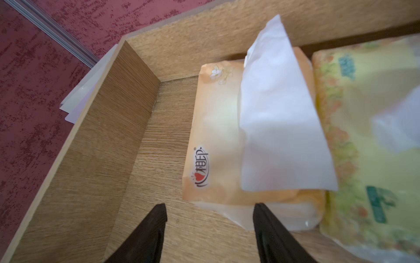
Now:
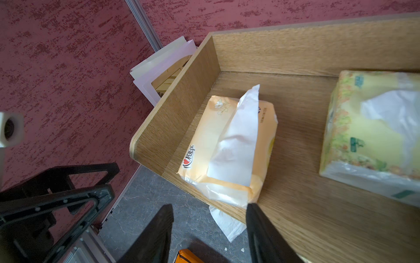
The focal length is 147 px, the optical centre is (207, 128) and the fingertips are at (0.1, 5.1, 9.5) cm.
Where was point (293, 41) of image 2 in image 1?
[236, 22]
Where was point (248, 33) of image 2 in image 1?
[171, 26]
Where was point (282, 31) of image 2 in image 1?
[216, 10]
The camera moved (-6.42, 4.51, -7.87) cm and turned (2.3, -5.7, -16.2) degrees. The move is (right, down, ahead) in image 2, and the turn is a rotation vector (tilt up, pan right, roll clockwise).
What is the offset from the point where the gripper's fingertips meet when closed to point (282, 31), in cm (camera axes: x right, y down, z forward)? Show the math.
Same point in image 1: (216, 10)
Lens distortion: small, but non-square pixels can throw off triangulation
Estimated depth ≈ 22.9 cm
Right of the camera ≈ 11.8 cm
Down from the camera ≈ -14.1 cm
From the fingertips = (right, down, depth) − fingertips = (11.8, -14.1, 22.9) − (0.1, 5.1, 9.5) = (11.7, -19.2, 13.4) cm
Between the fingers? no
